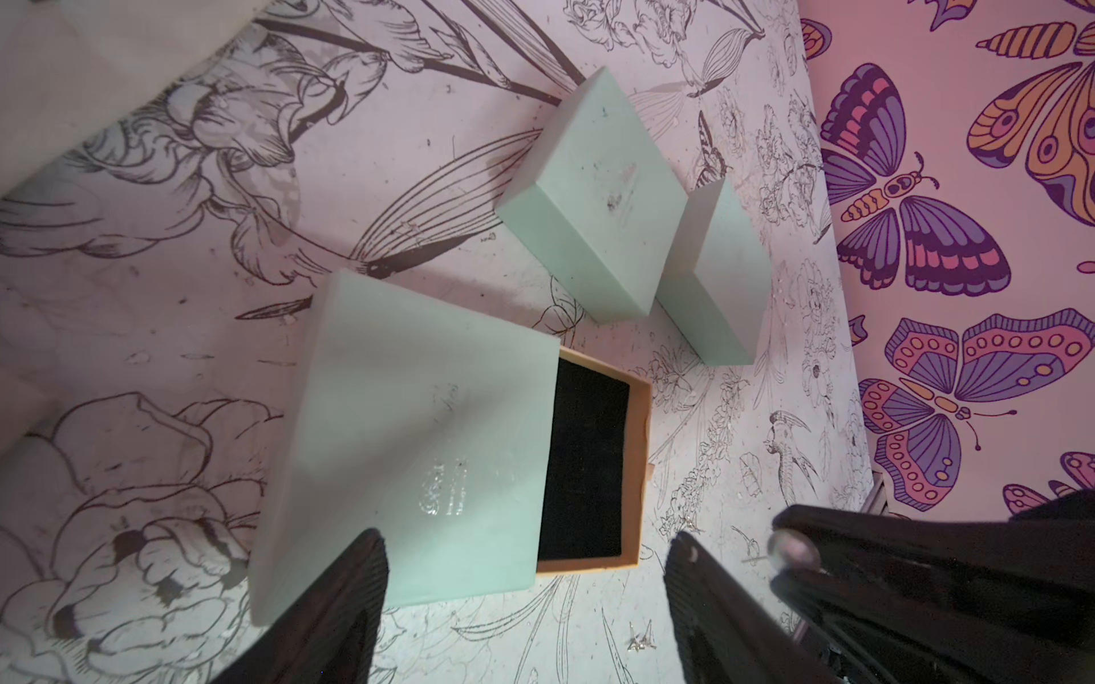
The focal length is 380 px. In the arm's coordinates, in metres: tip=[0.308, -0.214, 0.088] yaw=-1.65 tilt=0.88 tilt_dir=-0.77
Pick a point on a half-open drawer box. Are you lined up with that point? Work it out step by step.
Half-open drawer box: at (414, 450)
Where the gripper would land if it went straight down: (450, 515)
Gap right in the image ≈ -0.014 m
Gap up in the image ≈ 0.020 m
Image right, in the arm's axes = (cos(yaw), sin(yaw)) = (cos(-1.65), sin(-1.65)) = (-0.079, -0.997)
Image up, in the arm's axes = (-sin(yaw), cos(yaw)) = (0.997, -0.079)
Move = gap right × image right + gap up × image up = -0.014 × (-0.079, -0.997) + 0.020 × (0.997, -0.079) = (0.021, 0.012) m
New position = tip + move = (0.308, -0.214) + (0.021, 0.012) = (0.329, -0.202) m
Length of the move = √(0.021² + 0.012²) = 0.024 m
Lined up (within 0.02 m)? 0.024 ≥ 0.02, so no
